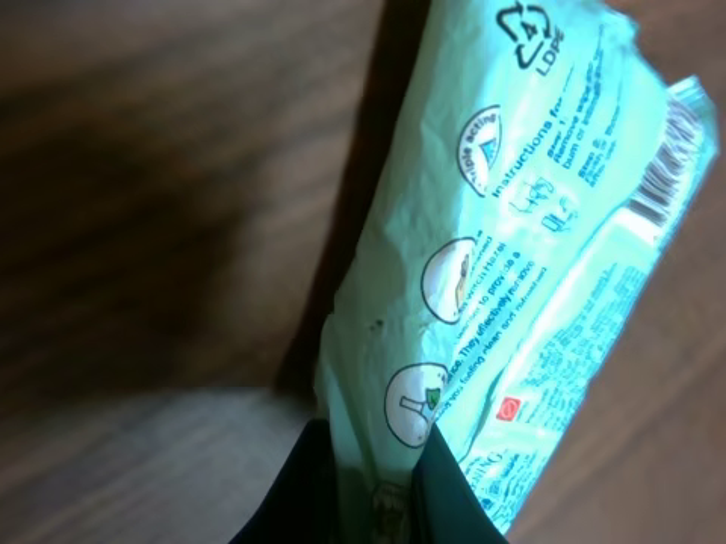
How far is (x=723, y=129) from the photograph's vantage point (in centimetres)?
13.3

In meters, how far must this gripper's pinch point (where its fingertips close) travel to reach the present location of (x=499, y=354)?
0.036

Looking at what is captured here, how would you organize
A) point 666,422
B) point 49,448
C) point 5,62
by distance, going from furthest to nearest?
point 666,422
point 49,448
point 5,62

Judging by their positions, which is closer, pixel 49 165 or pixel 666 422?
pixel 49 165

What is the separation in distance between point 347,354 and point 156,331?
0.120ft

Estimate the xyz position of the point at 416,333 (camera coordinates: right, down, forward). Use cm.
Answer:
(0.8, 0.9, 7.5)

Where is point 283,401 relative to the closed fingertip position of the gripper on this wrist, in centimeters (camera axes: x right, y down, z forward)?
(-1.7, -0.6, 1.1)

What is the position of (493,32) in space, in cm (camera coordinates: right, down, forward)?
(2.1, -3.8, 7.8)

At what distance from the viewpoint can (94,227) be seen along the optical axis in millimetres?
82

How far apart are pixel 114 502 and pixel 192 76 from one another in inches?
3.31

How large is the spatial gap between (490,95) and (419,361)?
0.044 meters

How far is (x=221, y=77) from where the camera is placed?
0.082 m

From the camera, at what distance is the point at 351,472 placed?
0.078 m

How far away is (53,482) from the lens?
3.65 inches

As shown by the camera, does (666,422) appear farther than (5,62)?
Yes

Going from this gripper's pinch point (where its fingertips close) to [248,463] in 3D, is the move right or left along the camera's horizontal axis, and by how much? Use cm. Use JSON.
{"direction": "left", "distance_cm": 2.5}

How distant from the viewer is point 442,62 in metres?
0.079

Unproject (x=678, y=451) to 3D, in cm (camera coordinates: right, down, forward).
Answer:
(11.7, 6.7, 18.0)

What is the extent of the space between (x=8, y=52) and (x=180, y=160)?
2.7 centimetres

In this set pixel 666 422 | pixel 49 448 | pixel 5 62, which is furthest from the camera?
pixel 666 422

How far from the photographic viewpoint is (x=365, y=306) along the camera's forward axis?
82mm

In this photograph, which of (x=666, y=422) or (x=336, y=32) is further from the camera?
(x=666, y=422)

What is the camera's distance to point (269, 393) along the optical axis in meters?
0.105

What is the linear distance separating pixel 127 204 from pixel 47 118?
1.7 centimetres

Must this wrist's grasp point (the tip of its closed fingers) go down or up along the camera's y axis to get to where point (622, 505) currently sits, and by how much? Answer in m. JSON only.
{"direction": "down", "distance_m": 0.051}

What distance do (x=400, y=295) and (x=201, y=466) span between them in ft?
0.201

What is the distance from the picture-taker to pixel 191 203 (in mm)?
86
